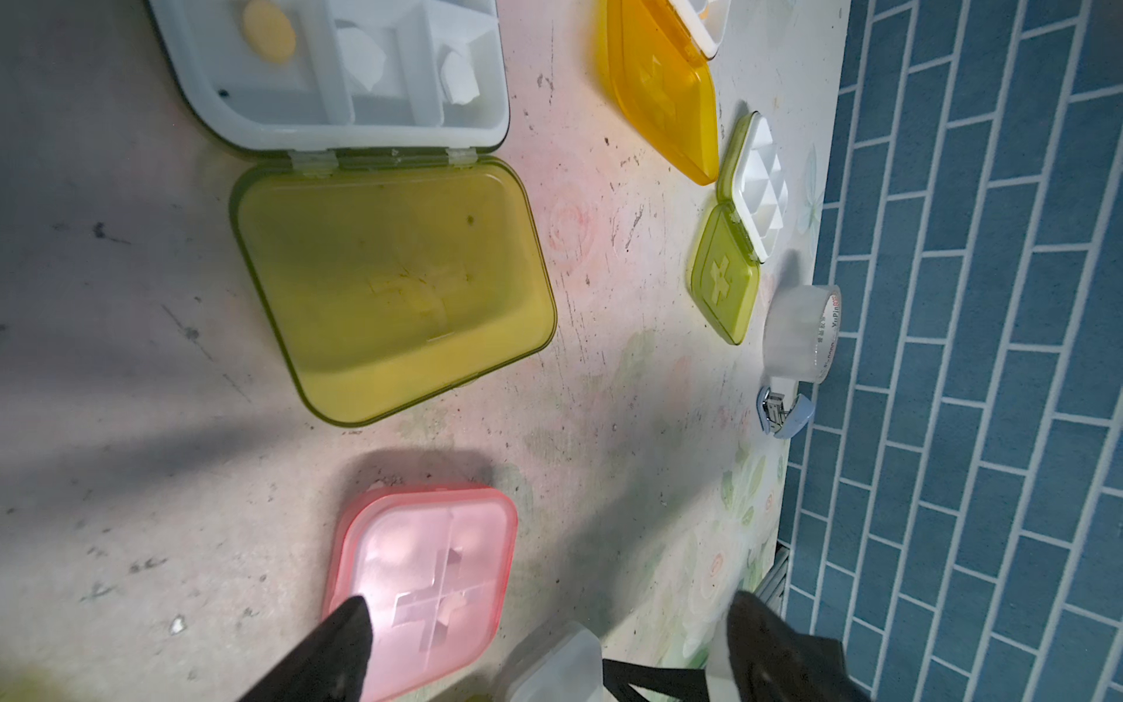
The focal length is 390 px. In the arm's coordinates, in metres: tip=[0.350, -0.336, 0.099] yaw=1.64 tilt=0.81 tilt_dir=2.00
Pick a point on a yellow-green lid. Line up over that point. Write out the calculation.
Yellow-green lid: pixel (395, 261)
Spot straight below the gripper: (417, 496)
Error right in the picture ≈ 0.002 m
Error up in the picture ≈ 0.077 m
Picture right, in the arm's axes = (cos(yaw), sin(yaw)) = (cos(1.64), sin(1.64)) = (-0.069, 0.998)
Picture up, in the arm's axes = (-sin(yaw), cos(yaw)) = (-0.998, -0.069)
Move = error right × picture right + error up × picture up = 0.002 × (-0.069, 0.998) + 0.077 × (-0.998, -0.069) = (-0.077, -0.003) m
New position = tip + move = (0.350, -0.336) + (-0.077, -0.003) = (0.273, -0.339) m
Distance to move = √((-0.077)² + (-0.003)²) = 0.077 m
Lined up already (within 0.02 m)? 0.077 ≥ 0.02, so no
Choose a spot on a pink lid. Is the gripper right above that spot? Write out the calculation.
Pink lid: pixel (423, 554)
Spot straight below the gripper: (417, 496)
Error right in the picture ≈ -0.001 m
Error up in the picture ≈ -0.020 m
Picture right, in the arm's axes = (cos(yaw), sin(yaw)) = (cos(1.64), sin(1.64)) = (-0.069, 0.998)
Picture up, in the arm's axes = (-sin(yaw), cos(yaw)) = (-0.998, -0.069)
Move = error right × picture right + error up × picture up = -0.001 × (-0.069, 0.998) + (-0.020) × (-0.998, -0.069) = (0.020, 0.000) m
New position = tip + move = (0.350, -0.336) + (0.020, 0.000) = (0.370, -0.336) m
Distance to move = √(0.020² + 0.000²) = 0.02000 m
Lined up (within 0.02 m)? 0.02000 ≥ 0.02, so no
